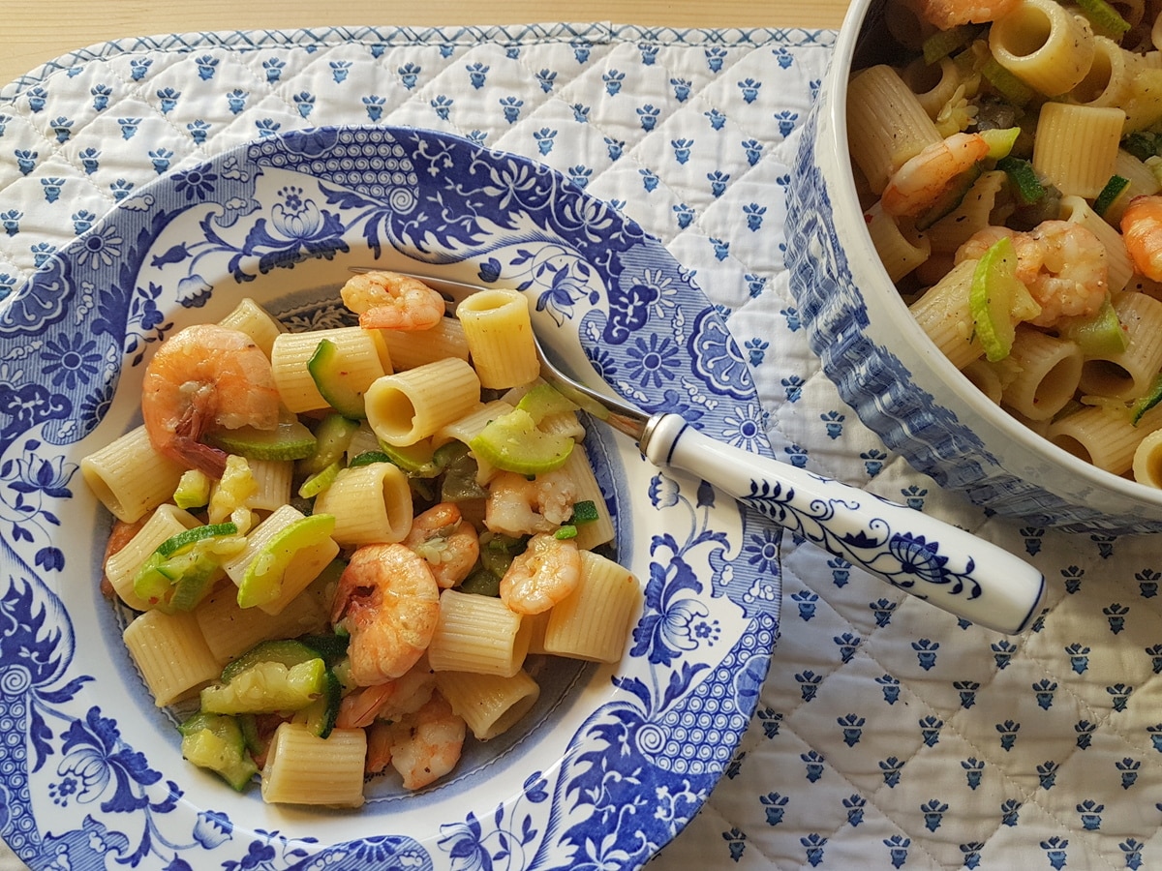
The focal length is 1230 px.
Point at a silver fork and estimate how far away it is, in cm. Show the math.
Pixel: (826, 510)
Opposite edges: (356, 268), (1035, 612)
Size in pixels = √((1035 − 356)² + (612 − 268)²) = 761 px
Real size ≈ 19.8 cm
Depth = focal length × real size ÷ size in pixels = 1230 × 19.8 ÷ 761 = 32.0 cm
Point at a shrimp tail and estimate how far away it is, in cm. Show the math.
Pixel: (196, 445)
Opposite edges: (182, 414), (215, 477)
Size in pixels = √((215 − 182)² + (477 − 414)²) = 71 px
Real size ≈ 2.0 cm
Depth = focal length × real size ÷ size in pixels = 1230 × 2.0 ÷ 71 = 34.6 cm
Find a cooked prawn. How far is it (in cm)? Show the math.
Pixel: (1053, 267)
Opposite edges: (977, 232), (1108, 292)
Size in pixels = √((1108 − 977)² + (292 − 232)²) = 144 px
Real size ≈ 3.7 cm
Depth = focal length × real size ÷ size in pixels = 1230 × 3.7 ÷ 144 = 31.6 cm
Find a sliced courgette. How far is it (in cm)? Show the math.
Pixel: (267, 689)
Opposite edges: (201, 702), (325, 677)
Size in pixels = √((325 − 201)² + (702 − 677)²) = 126 px
Real size ≈ 3.4 cm
Depth = focal length × real size ÷ size in pixels = 1230 × 3.4 ÷ 126 = 33.2 cm
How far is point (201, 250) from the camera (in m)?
0.356
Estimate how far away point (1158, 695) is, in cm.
37.7
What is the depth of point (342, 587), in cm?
34.5
